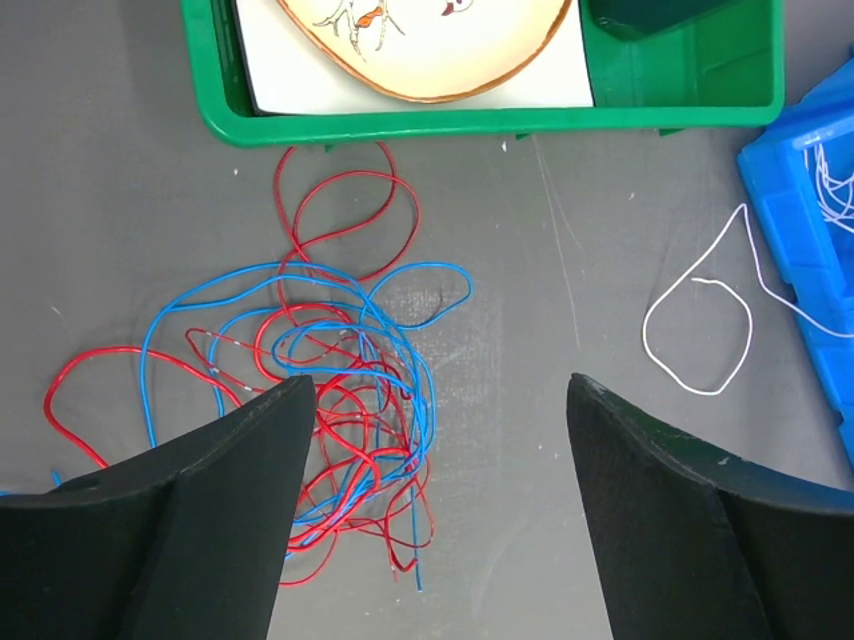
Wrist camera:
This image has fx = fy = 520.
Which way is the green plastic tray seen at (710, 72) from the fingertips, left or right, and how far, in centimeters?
20.2 centimeters to the right, more or less.

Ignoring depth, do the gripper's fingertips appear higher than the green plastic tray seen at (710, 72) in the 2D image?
No.

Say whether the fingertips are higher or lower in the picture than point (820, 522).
In the picture, the fingertips appear higher than point (820, 522).

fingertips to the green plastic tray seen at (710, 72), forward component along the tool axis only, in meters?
I'd say 0.310 meters.

